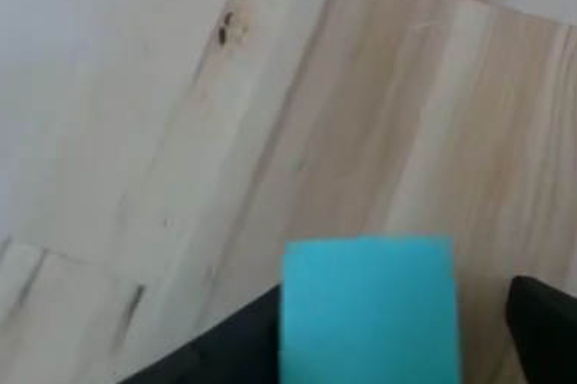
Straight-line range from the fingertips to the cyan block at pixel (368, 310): 0.03 m.
